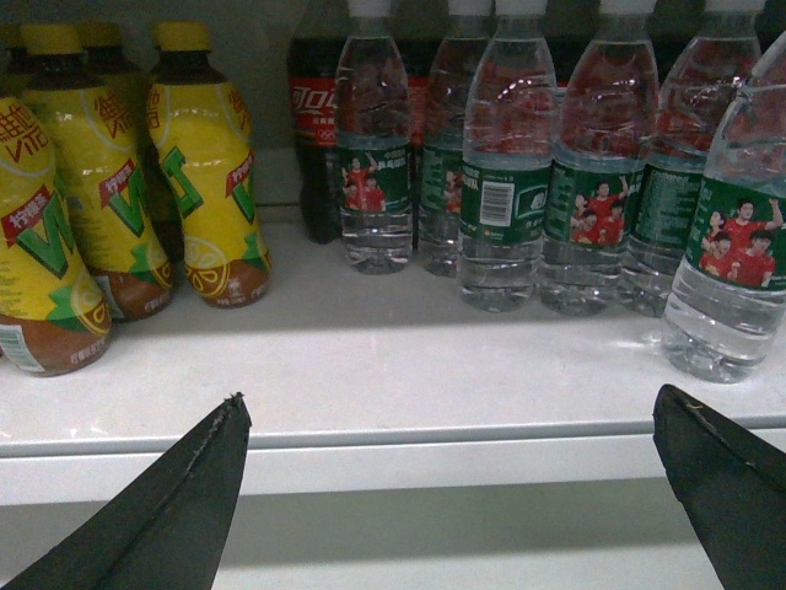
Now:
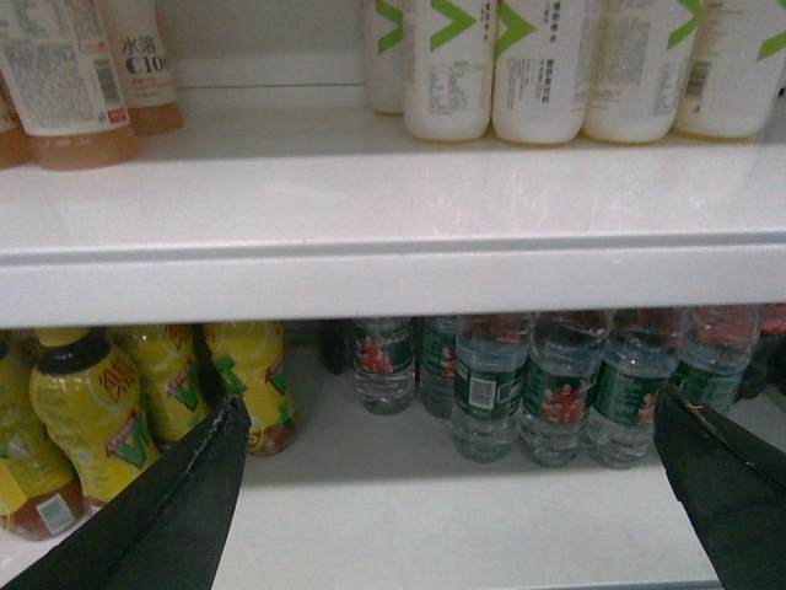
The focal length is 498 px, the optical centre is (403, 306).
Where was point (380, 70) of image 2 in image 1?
out of view
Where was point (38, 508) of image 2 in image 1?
out of view
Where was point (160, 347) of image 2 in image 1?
[88, 127]
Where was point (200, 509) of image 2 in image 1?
on the gripper
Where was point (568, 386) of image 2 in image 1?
[605, 187]
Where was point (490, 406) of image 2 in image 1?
[507, 222]
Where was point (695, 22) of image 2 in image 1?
out of view
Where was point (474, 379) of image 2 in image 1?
[487, 183]
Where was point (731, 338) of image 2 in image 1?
out of view
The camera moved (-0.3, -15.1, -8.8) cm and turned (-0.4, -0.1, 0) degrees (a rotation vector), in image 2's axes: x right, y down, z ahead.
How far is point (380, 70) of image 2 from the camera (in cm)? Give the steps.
Same point in image 1: out of view, so can't triangulate
Estimated depth ≈ 41.9 cm
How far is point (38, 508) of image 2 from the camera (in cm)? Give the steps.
Same point in image 1: out of view, so can't triangulate
Estimated depth ≈ 39.3 cm
